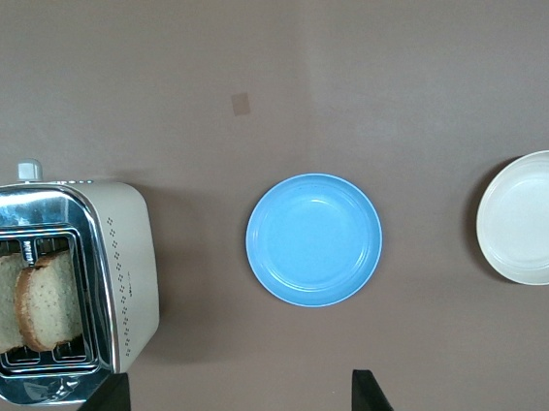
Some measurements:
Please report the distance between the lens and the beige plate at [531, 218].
21.5 in

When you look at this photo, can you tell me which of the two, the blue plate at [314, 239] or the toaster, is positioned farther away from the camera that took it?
The blue plate

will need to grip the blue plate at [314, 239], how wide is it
7.9 in

